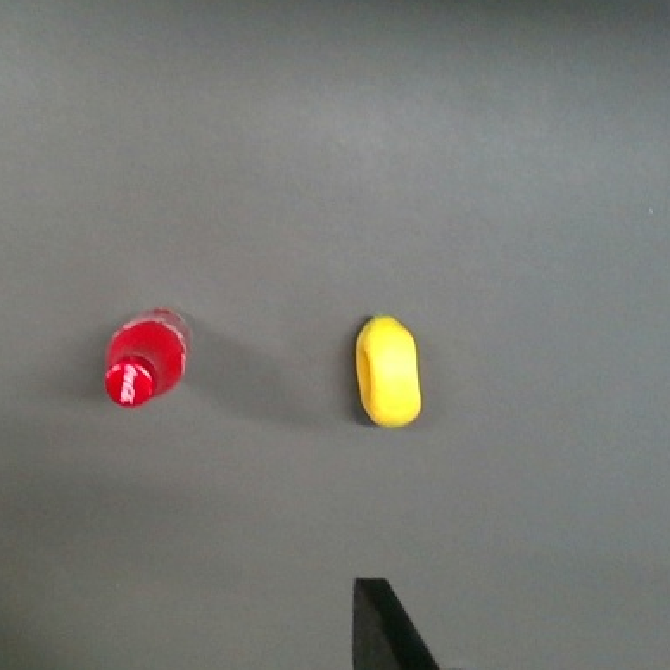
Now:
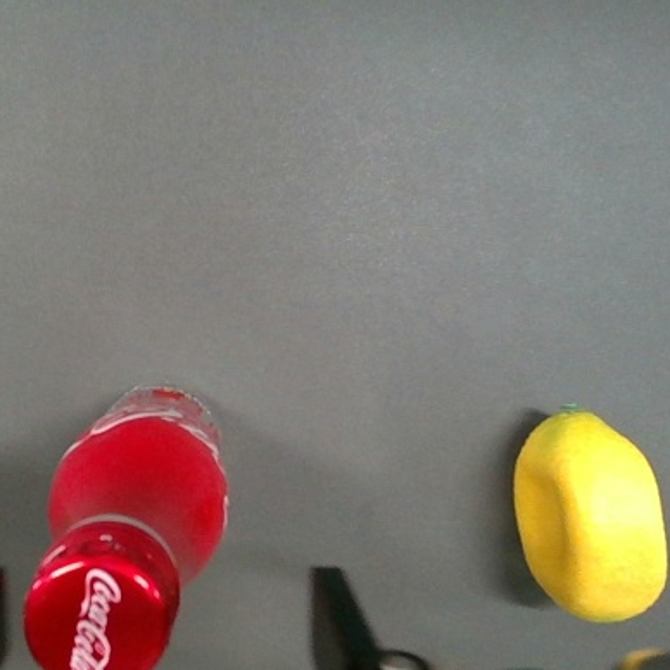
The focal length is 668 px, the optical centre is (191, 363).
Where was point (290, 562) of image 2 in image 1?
[233, 403]
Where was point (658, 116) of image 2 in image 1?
[438, 148]
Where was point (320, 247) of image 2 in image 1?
[246, 227]
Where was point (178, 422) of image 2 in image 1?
[163, 323]
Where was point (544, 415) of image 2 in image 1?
[370, 318]
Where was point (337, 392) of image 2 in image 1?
[257, 308]
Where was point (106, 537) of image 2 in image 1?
[132, 358]
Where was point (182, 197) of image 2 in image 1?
[168, 201]
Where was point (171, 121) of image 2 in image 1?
[161, 158]
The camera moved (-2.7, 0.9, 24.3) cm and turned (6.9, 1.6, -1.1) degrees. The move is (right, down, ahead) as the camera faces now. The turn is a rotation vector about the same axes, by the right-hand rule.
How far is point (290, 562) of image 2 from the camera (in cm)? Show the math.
In image 1: (233, 403)
Lens distortion: small
Corrected for the turn = (233, 403) rotated by (-6.9, -1.6, 1.1) degrees = (213, 485)
Disparity in x = 213 - 290 = -77 px
Pixels from centre = 213 - 191 = 22 px
Depth = (focal length * move right - pixels from centre * move ahead) / disparity = (668 * (-2.7) - 22 * 24.3) / (-77) = (-1803.6 - 534.6) / (-77) = -2338.2 / (-77) = 30.4 cm
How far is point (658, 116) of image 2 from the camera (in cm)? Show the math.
In image 1: (438, 148)
Lens distortion: too large to triangulate
Estimated depth ~ 29.1 cm
